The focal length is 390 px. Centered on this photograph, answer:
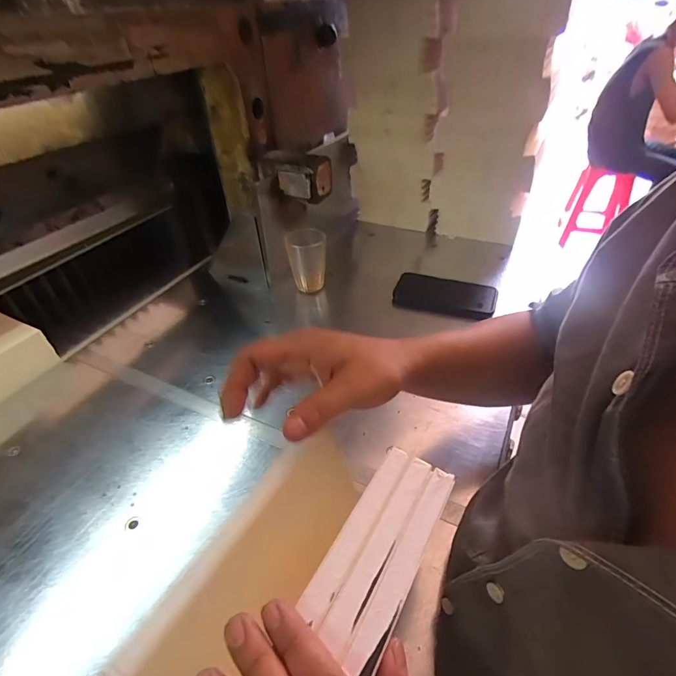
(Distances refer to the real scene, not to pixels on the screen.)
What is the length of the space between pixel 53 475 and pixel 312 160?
0.538m

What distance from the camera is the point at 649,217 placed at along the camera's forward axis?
0.789 feet

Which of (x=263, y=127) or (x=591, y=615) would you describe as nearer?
(x=591, y=615)

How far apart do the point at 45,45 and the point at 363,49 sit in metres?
0.562

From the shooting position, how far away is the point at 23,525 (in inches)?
15.36

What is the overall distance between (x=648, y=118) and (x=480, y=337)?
2006 mm

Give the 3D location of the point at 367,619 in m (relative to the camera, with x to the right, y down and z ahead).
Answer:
(0.016, 0.150, 0.205)

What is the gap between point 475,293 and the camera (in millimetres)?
638

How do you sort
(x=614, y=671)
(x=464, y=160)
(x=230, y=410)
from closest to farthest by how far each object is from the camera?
(x=614, y=671), (x=230, y=410), (x=464, y=160)

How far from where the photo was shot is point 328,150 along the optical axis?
74.5 cm

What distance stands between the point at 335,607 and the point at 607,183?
2370mm

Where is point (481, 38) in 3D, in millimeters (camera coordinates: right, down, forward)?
(219, -454, 608)

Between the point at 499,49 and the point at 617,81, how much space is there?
4.805 feet

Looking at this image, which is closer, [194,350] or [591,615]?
[591,615]

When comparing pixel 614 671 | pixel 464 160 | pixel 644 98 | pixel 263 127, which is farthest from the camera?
pixel 644 98

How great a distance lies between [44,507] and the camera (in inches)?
15.93

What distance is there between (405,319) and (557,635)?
564 millimetres

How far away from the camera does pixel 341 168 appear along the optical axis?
31.88 inches

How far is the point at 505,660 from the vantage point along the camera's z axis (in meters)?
0.208

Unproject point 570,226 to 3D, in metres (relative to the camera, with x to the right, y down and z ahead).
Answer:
(1.262, -0.603, 2.132)

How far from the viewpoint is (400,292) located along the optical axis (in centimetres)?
66.2

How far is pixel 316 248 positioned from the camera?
0.636 meters
